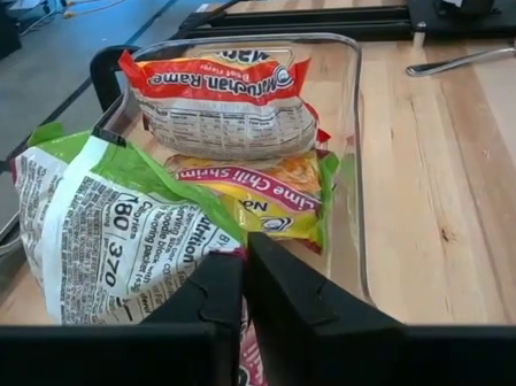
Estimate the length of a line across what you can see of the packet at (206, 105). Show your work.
True size ≈ 10.8 cm
Opposite edges: (140, 106), (306, 104)
Size in pixels = sqrt((306 - 140)^2 + (106 - 104)^2) = 166 px
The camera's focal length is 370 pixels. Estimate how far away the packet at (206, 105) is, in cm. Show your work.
Distance = focal length * true size / size in pixels = 370 * 10.8 / 166 = 24.1 cm
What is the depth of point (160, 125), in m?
0.25
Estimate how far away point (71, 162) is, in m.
0.12
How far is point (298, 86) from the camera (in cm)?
22.6
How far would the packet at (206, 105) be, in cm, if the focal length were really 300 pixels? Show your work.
Distance = focal length * true size / size in pixels = 300 * 10.8 / 166 = 19.5 cm
